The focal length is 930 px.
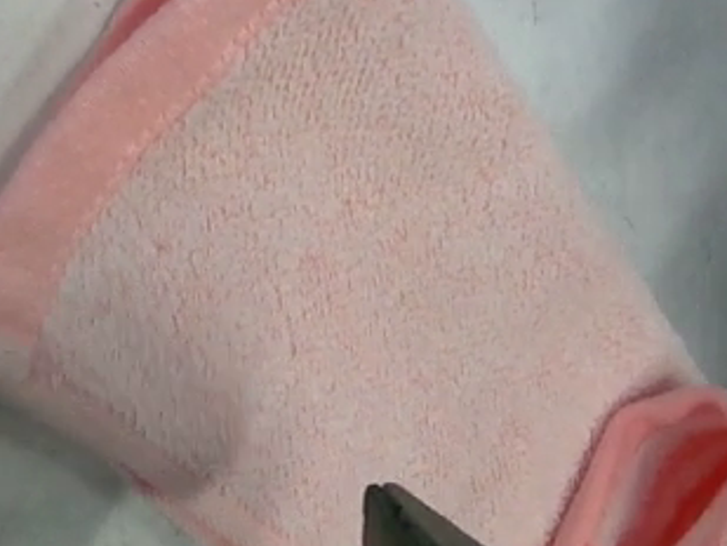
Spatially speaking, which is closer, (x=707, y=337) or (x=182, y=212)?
(x=182, y=212)

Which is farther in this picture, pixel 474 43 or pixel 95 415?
pixel 474 43

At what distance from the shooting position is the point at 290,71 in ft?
0.616

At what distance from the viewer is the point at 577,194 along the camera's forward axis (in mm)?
254

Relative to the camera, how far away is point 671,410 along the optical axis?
0.259 meters

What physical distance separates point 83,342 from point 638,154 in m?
0.171

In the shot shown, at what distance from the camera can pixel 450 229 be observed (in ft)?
0.728

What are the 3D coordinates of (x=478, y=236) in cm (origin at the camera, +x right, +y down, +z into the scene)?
(2.6, -0.8, 22.9)

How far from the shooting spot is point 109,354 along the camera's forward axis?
0.533 ft

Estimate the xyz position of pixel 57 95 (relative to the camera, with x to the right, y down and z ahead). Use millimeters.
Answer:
(-51, -30, 154)

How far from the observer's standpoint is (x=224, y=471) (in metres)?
0.182

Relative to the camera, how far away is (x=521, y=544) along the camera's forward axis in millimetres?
249

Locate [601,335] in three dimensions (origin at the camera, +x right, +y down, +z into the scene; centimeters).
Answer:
(6.4, 1.8, 26.6)

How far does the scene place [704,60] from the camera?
28.9cm

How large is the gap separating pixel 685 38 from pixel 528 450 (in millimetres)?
123

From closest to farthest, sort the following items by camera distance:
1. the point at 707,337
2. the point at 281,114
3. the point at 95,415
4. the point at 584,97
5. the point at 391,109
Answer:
the point at 95,415, the point at 281,114, the point at 391,109, the point at 584,97, the point at 707,337

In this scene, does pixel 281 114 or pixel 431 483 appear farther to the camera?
pixel 431 483

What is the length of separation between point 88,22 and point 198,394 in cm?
7.0

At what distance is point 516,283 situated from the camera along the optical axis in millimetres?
240

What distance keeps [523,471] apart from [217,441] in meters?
0.100

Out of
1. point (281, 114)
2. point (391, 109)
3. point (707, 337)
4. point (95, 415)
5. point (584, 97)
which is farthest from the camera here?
point (707, 337)

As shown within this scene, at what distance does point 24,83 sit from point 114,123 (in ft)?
0.052

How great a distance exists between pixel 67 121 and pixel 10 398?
0.047 meters
